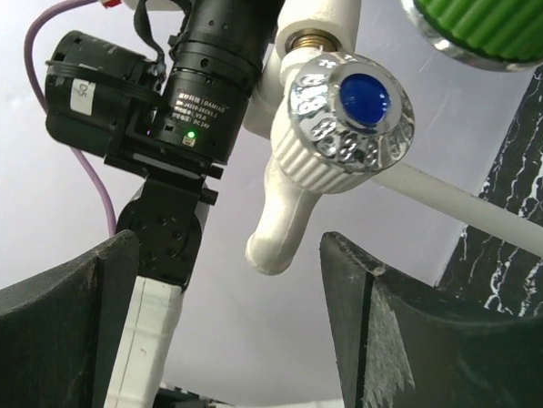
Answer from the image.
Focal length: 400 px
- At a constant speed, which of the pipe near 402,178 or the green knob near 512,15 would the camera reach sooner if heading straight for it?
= the green knob
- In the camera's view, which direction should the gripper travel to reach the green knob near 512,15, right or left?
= right
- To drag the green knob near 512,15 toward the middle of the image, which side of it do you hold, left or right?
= left
